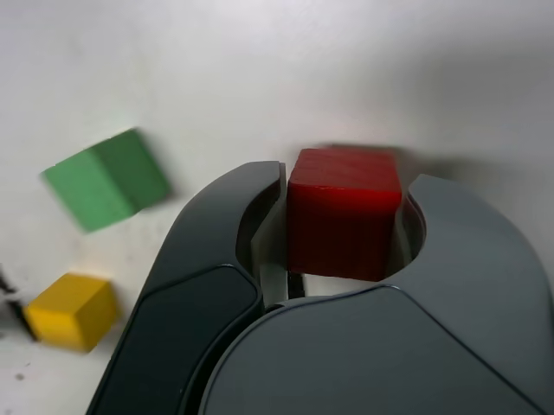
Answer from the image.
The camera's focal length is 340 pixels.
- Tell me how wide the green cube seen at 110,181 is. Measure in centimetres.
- About 5.4 centimeters.
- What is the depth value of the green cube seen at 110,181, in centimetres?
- Approximately 17.3 centimeters.
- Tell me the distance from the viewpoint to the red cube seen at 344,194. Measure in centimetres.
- Depth: 11.2 centimeters.
